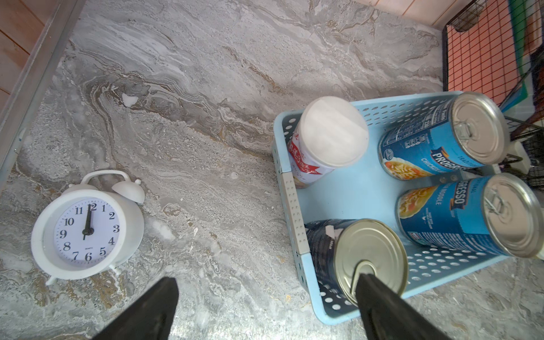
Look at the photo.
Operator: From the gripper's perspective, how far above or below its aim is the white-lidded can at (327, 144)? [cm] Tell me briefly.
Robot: You need 3.2 cm up.
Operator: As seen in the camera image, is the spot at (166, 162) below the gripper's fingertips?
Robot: No.
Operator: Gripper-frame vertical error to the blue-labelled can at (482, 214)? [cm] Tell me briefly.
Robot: The gripper should go 3.7 cm down.
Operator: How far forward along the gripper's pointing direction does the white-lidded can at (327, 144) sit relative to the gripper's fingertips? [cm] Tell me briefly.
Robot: Close to 9.9 cm.
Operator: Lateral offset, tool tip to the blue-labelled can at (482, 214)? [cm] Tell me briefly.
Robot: Roughly 22.2 cm right for the blue-labelled can at (482, 214).
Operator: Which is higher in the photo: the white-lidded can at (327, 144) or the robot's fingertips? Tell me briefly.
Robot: In the photo, the white-lidded can at (327, 144) appears higher than the robot's fingertips.
